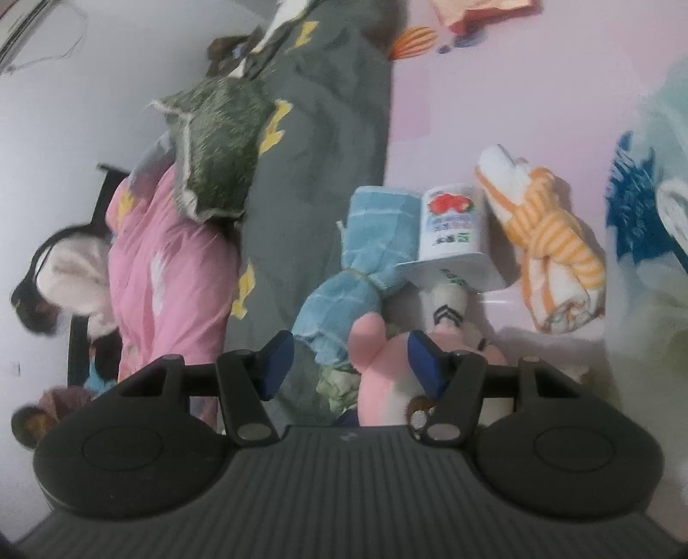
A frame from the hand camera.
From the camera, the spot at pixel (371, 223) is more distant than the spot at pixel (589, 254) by 114 mm.
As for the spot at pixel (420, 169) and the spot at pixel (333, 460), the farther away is the spot at pixel (420, 169).
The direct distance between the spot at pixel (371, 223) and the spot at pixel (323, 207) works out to 71 mm.
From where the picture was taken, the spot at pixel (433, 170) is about 267 mm away.
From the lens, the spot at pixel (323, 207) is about 301 mm away.
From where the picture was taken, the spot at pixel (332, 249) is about 291 mm away.
